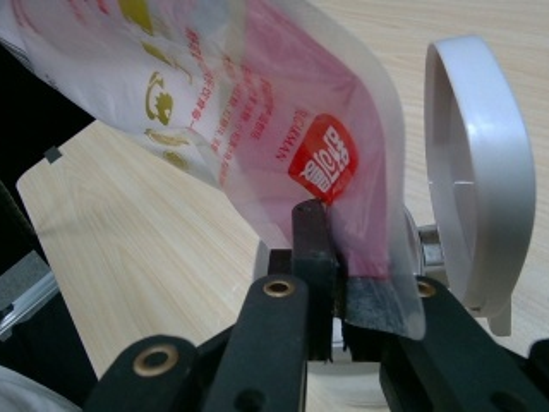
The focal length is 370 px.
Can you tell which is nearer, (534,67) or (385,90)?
(385,90)

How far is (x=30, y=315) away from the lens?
125.9 centimetres

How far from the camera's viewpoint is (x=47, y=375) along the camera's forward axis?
16.22 inches

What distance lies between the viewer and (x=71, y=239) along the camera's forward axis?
0.428m

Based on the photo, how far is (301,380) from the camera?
0.169 ft

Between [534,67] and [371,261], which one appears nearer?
[371,261]

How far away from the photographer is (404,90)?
14.85 inches

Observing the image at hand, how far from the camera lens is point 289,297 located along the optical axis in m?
0.069

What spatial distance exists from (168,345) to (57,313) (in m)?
0.488

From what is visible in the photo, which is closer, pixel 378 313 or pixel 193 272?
pixel 378 313

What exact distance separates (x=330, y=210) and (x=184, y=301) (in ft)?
0.808

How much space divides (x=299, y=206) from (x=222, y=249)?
234mm

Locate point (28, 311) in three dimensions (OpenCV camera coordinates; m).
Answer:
(-0.810, 0.349, 1.272)

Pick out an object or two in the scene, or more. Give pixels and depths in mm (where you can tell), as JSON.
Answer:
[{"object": "pouch", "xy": [215, 95]}, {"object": "white container", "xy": [482, 172], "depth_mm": 78}]

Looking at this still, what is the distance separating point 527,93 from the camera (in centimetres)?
31.3

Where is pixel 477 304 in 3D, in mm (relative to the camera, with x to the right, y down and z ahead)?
(58, 28, 102)

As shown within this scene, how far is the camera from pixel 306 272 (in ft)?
0.256

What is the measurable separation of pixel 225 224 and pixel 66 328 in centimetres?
25.0
